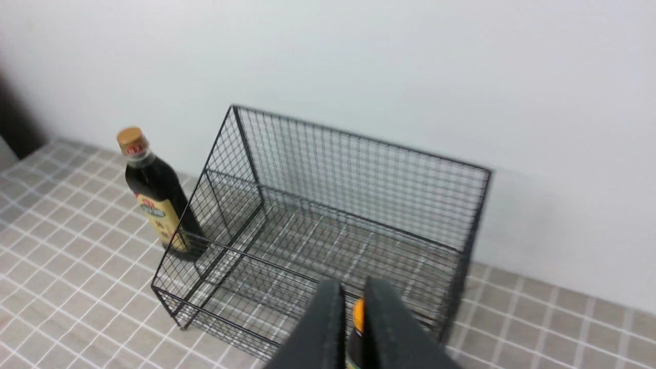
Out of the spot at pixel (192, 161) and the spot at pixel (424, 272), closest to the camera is the spot at pixel (424, 272).
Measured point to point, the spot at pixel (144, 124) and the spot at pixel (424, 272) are 57.9 centimeters apart.
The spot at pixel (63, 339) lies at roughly 69.6 centimeters from the camera.
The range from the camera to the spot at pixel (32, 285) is 78.0 centimeters.
